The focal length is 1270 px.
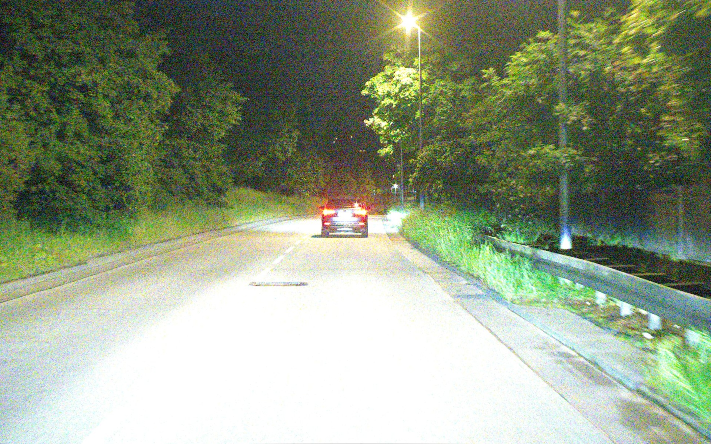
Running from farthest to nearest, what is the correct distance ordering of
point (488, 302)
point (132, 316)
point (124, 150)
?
point (124, 150) → point (488, 302) → point (132, 316)

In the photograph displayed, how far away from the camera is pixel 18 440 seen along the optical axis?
7838 mm

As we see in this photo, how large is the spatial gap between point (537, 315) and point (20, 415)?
318 inches

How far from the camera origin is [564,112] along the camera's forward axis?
1746 centimetres

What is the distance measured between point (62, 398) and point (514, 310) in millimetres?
8258

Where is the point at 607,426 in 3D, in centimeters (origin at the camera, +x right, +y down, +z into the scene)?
(170, 138, 846)

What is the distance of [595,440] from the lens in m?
7.97

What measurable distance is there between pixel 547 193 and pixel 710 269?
8716mm

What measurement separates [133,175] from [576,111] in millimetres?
16163

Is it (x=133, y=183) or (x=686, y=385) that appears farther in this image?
(x=133, y=183)

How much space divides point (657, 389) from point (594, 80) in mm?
7758

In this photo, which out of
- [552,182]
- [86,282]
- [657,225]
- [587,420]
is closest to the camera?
[587,420]

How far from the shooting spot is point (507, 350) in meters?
12.3

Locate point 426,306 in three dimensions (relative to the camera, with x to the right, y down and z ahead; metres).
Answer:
(0.99, 1.19, 17.17)

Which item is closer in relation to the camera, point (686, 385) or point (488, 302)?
point (686, 385)

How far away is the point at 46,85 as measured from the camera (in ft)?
93.5

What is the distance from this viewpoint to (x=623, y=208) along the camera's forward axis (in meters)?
18.7

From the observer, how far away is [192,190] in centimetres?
5254

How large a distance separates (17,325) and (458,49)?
4005 centimetres

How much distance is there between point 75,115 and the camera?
3001 cm

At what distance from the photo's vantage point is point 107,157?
2944 cm

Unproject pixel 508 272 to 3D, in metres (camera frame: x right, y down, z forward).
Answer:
(2.30, 0.81, 18.83)
